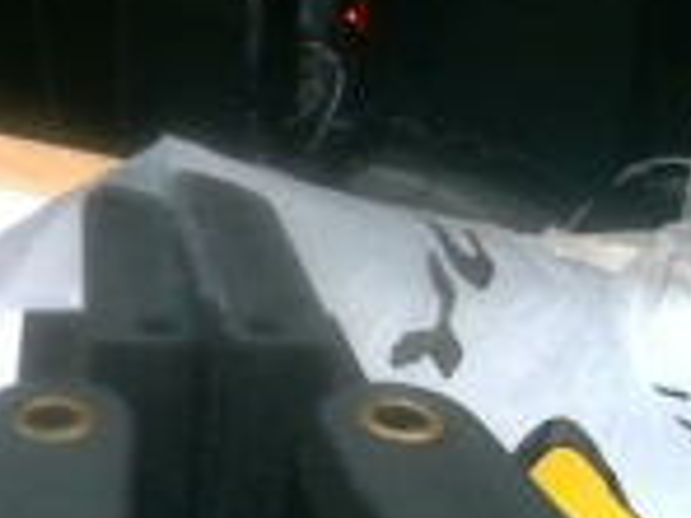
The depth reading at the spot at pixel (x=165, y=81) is 5 ft.
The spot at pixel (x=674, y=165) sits 6 ft from the camera.
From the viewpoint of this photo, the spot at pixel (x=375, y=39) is 7 ft away.
